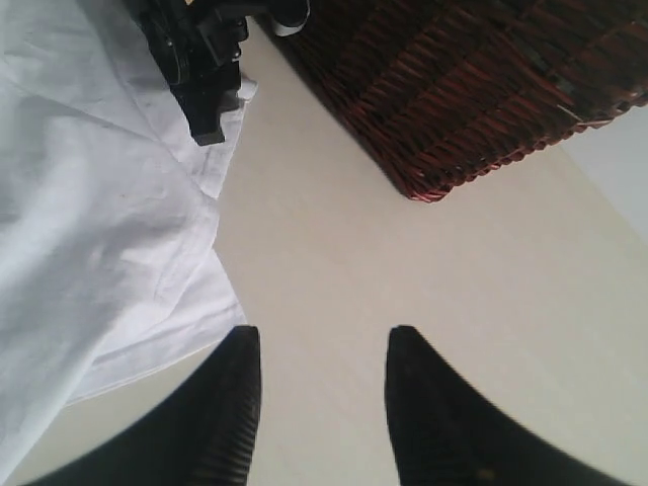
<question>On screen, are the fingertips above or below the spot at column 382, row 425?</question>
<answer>above</answer>
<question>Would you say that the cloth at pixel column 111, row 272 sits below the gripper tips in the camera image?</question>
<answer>no</answer>
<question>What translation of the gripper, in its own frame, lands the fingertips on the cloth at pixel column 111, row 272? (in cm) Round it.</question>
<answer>15 centimetres to the left / 9 centimetres down / 22 centimetres forward</answer>
